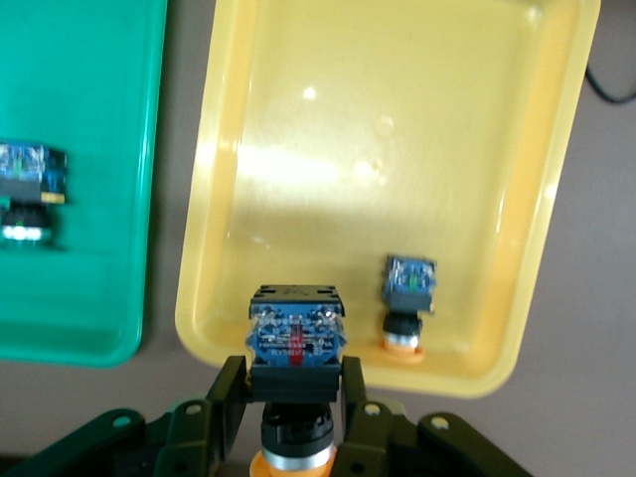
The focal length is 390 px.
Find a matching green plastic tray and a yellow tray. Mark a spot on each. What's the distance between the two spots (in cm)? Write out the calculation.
Matching green plastic tray: at (82, 60), depth ≈ 27.9 cm
Yellow tray: at (372, 129), depth ≈ 29.8 cm
Gap in the image plane ≈ 21.9 cm
Depth gap = 29.8 − 27.9 = 1.9 cm
Total distance = √(gap in the image plane² + depth gap²) = √(21.9² + 1.9²) = 22.0 cm
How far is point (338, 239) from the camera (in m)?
0.31
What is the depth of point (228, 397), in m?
0.13
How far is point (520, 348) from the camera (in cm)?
32.8
